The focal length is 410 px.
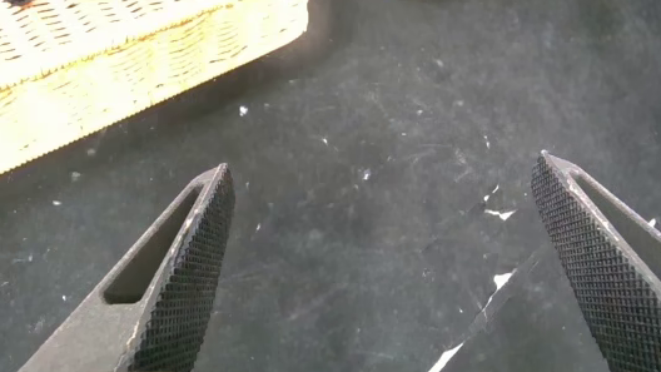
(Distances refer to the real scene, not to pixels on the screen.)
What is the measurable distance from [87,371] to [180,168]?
190 millimetres

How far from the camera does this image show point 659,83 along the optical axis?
358mm

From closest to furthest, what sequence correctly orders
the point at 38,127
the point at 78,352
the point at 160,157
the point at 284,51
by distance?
the point at 78,352 < the point at 38,127 < the point at 160,157 < the point at 284,51

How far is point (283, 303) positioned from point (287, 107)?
5.01 inches

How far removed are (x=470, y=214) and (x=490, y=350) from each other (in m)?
0.085

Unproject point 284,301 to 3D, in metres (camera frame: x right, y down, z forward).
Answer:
(-0.025, 0.064, 0.227)

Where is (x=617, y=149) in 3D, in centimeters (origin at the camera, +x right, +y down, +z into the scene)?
(23.6, -3.0, 31.8)

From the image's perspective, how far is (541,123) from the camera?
31.1cm

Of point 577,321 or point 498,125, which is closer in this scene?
point 577,321

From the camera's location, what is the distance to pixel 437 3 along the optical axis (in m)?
0.334

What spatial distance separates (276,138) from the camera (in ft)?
0.864

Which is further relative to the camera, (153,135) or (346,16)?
(346,16)

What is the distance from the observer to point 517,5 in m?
0.354

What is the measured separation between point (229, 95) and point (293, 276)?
125mm

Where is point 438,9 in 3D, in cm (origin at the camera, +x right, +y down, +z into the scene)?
(9.0, -14.7, 33.2)

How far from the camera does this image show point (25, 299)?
20.6 cm

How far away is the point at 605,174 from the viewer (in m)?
0.306

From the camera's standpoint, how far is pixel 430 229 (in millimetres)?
258

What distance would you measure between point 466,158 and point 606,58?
19.7cm

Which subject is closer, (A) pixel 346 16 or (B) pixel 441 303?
(B) pixel 441 303

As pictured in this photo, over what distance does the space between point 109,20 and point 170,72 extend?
0.064 metres

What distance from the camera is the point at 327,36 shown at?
0.300m

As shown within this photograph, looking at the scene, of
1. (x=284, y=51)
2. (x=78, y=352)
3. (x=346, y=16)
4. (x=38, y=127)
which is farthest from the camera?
(x=346, y=16)
